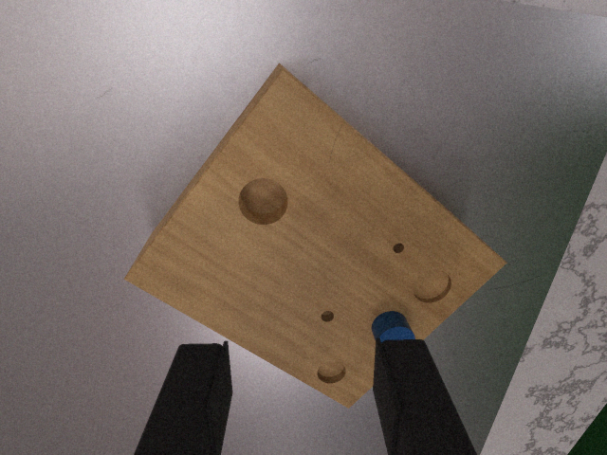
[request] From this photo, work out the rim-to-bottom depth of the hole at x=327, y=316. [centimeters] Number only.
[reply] 0.5
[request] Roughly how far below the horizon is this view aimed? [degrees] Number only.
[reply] 66
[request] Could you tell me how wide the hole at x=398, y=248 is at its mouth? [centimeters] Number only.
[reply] 0.5
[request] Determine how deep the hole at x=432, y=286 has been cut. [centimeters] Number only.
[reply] 0.3
